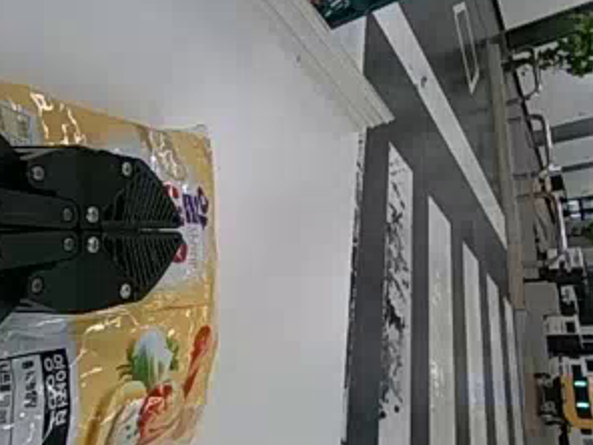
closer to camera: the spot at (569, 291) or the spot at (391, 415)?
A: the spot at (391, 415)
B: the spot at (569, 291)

A

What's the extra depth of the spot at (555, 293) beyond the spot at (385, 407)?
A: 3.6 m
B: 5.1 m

A

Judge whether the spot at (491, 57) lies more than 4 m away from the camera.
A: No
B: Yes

B

